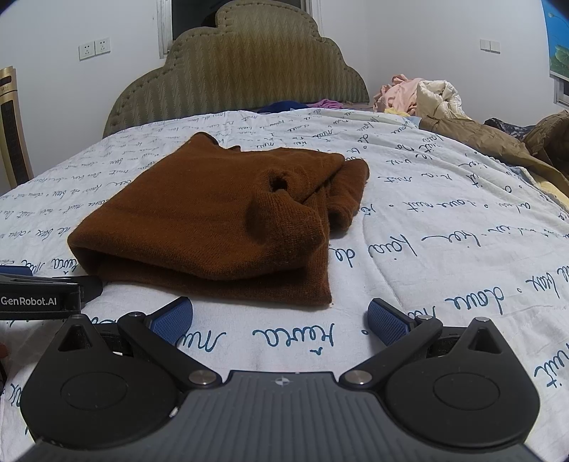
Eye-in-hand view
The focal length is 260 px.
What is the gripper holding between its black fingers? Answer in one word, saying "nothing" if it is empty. Nothing
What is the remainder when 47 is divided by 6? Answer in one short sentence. The remainder is 5.
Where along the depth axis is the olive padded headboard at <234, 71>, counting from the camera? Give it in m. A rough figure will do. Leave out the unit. 1.30
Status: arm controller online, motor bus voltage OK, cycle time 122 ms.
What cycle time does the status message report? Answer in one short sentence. The reported cycle time is 122 ms.
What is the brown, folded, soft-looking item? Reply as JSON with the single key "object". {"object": "folded cloth or garment"}
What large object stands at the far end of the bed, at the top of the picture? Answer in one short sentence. It is a padded headboard.
